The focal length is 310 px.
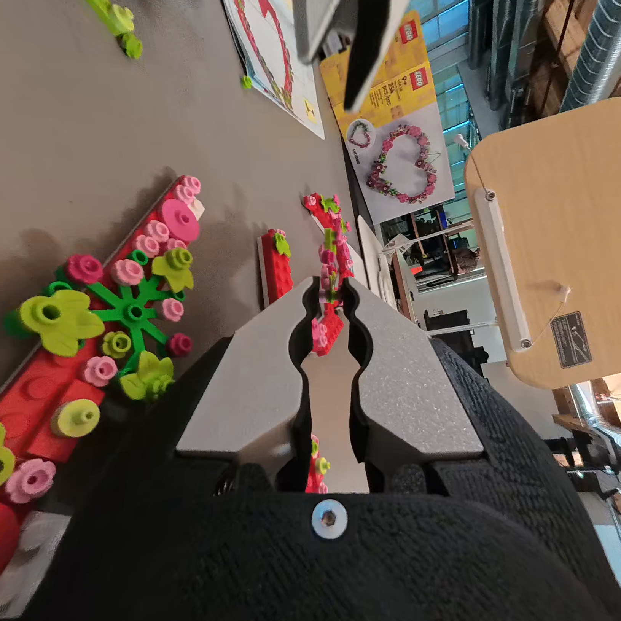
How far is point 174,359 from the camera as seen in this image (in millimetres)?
112

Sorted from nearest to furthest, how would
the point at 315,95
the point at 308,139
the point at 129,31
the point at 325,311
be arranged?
the point at 129,31
the point at 325,311
the point at 308,139
the point at 315,95

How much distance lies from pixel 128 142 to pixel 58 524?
118 millimetres

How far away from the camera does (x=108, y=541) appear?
2.13 inches

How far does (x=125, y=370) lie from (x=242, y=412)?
0.111ft

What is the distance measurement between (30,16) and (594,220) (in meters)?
0.519

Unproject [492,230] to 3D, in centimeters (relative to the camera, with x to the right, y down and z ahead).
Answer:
(22.6, -9.9, 36.1)

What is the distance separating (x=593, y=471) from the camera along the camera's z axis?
1148 mm

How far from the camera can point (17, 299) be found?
0.078 m

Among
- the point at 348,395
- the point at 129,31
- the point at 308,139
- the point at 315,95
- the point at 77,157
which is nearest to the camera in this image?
the point at 77,157

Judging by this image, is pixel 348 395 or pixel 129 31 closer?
pixel 129 31

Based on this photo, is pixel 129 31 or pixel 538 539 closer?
pixel 538 539

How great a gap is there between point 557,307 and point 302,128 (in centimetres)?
38.2

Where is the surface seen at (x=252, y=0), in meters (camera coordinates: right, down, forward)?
(-0.044, -0.241, 0.240)

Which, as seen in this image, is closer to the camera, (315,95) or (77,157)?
(77,157)

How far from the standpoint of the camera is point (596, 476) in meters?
1.152

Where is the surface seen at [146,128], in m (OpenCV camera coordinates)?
(-0.064, -0.072, 0.126)

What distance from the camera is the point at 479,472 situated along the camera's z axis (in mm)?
58

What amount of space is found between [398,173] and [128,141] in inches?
17.44

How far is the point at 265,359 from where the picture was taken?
0.089 meters

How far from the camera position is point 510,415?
0.068 metres

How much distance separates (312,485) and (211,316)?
0.325 feet

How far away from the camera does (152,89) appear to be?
0.134m
